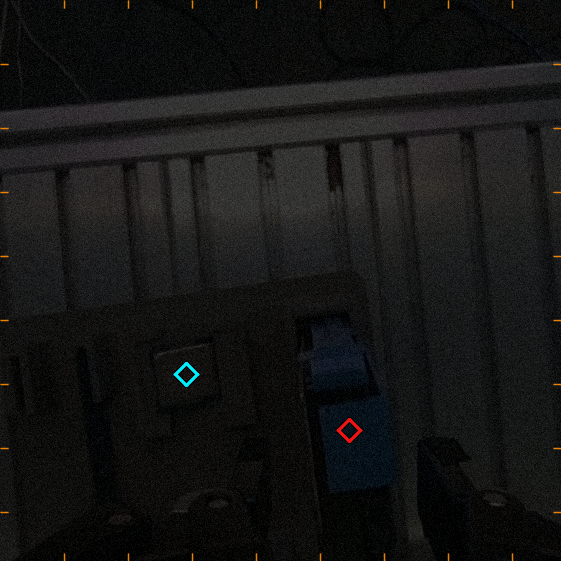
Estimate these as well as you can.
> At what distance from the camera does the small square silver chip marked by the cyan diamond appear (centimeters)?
About 30.5 centimeters.
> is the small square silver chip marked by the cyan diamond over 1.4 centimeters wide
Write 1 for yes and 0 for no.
1
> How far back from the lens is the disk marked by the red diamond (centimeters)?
About 16.4 centimeters.
